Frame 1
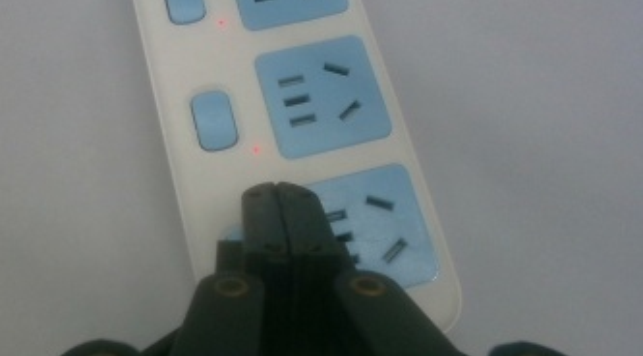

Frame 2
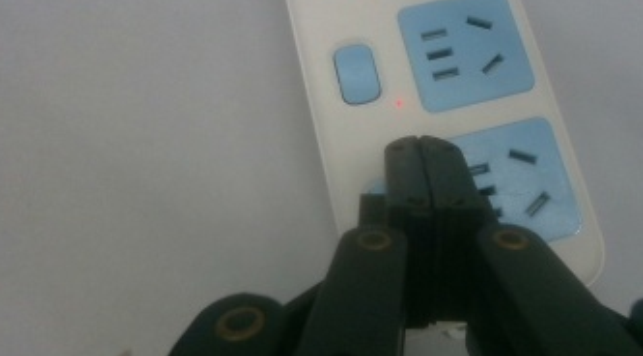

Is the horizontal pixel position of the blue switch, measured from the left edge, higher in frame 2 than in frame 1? yes
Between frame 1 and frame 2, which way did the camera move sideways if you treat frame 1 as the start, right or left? left
